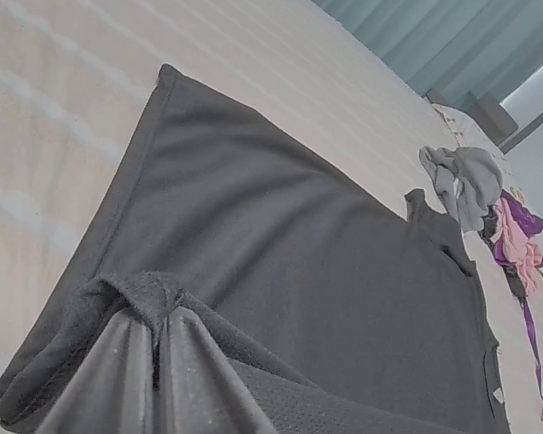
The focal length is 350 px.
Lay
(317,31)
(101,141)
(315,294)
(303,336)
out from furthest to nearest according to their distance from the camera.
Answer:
1. (317,31)
2. (315,294)
3. (303,336)
4. (101,141)

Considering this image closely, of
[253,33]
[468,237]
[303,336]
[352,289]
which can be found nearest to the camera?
[303,336]

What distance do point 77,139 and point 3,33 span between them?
4.49 inches

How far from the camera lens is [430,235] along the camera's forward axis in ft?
1.76

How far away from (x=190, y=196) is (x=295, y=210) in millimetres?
115

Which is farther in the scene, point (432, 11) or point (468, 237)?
point (432, 11)

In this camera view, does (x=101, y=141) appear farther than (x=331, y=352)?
No

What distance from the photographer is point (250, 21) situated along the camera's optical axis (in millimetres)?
560

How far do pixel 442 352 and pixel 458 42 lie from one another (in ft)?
6.04

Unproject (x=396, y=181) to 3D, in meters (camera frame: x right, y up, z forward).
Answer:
(0.207, 0.052, 0.589)

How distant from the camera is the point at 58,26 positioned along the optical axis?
0.23m

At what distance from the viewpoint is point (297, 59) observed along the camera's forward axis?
23.74 inches

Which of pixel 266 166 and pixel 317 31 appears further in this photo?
pixel 317 31

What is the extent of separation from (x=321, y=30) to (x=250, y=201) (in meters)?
0.84

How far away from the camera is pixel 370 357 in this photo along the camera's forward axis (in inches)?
12.31

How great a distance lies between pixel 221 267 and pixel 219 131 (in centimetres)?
13.0

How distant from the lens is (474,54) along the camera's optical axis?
174.4 centimetres

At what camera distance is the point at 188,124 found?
28.0 centimetres

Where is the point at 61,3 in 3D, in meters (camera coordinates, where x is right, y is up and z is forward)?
(-0.190, 0.200, 0.245)

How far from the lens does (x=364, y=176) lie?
0.50 m

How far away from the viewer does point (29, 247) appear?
0.492 feet

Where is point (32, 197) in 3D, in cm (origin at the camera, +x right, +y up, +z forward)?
(-12.8, 0.6, 16.1)

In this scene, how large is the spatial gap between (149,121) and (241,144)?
96 mm
